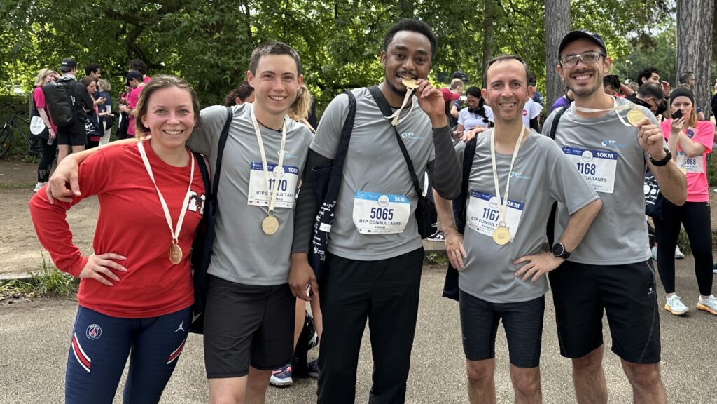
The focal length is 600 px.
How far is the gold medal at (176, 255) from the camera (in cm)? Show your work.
Edge pixels: (175, 243), (175, 264)
True size ~ 9.3 cm
Size in pixels = 264 - 243 = 21 px
Depth = focal length * true size / size in pixels = 600 * 9.3 / 21 = 265.7 cm
